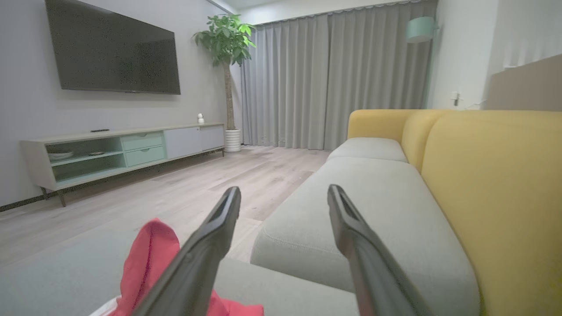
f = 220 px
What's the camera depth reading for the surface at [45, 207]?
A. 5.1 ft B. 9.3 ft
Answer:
A
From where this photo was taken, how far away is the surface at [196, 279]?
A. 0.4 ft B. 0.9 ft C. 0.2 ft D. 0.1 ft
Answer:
C
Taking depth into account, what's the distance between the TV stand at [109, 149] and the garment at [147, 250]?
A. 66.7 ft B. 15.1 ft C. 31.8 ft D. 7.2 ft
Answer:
D
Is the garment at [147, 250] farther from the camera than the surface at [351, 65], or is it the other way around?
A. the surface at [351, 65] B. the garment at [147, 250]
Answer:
A
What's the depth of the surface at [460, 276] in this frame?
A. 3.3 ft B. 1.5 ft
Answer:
B
